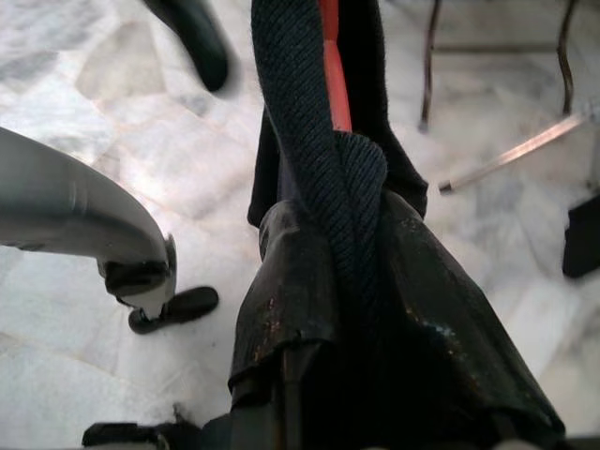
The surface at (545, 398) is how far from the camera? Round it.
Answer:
about 6 centimeters
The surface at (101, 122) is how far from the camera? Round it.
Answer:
about 105 centimeters
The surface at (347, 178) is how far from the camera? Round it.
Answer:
about 7 centimeters
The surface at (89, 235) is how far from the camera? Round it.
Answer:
about 37 centimeters
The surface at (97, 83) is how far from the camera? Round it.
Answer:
about 111 centimeters
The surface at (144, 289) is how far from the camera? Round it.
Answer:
about 51 centimeters
